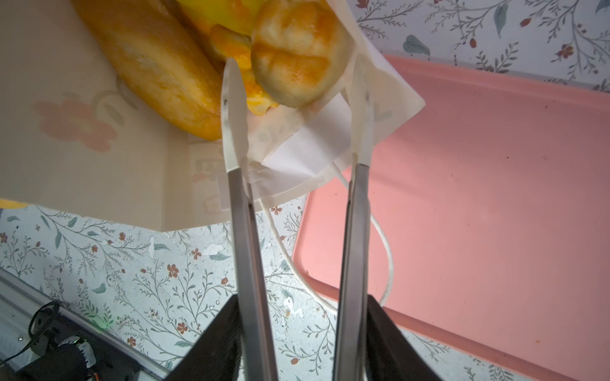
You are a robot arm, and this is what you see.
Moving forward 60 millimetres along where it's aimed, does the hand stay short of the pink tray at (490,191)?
yes
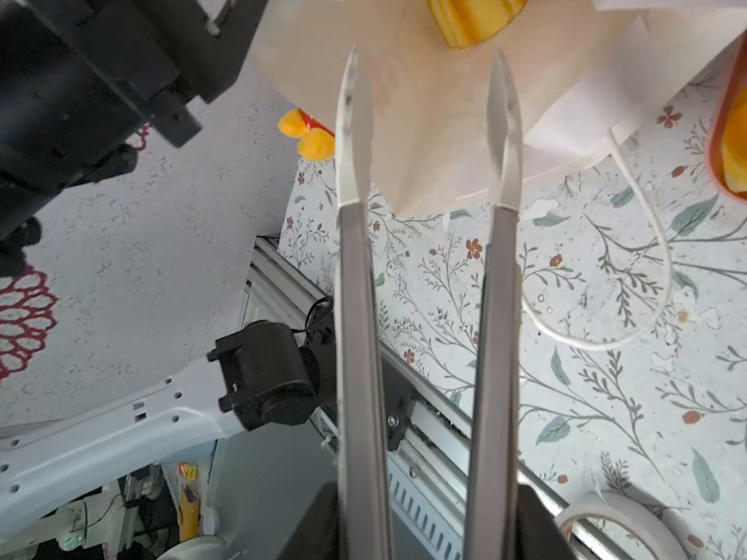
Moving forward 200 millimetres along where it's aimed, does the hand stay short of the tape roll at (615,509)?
no
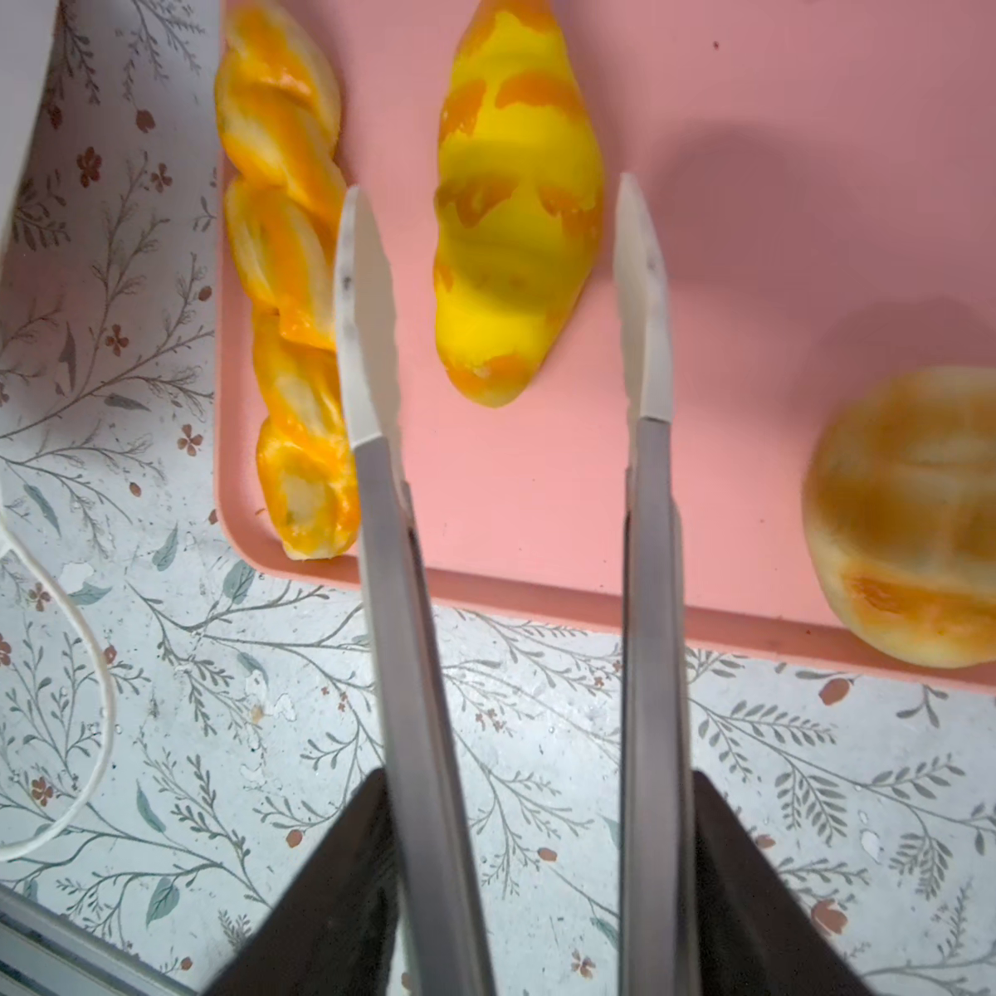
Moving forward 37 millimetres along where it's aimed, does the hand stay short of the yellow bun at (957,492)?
yes
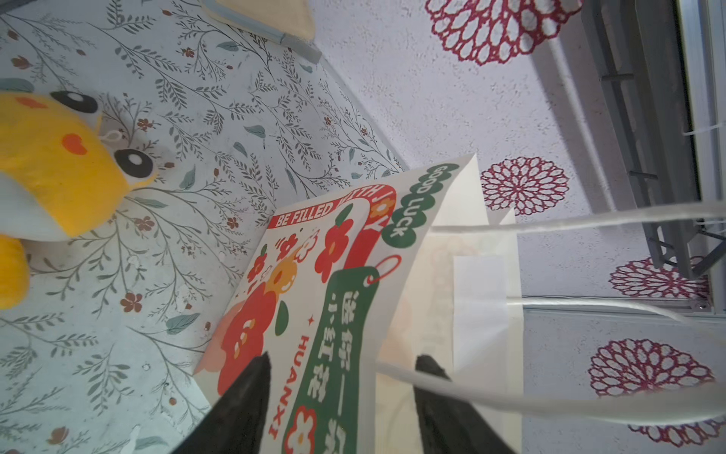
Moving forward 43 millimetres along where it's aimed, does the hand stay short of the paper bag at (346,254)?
yes
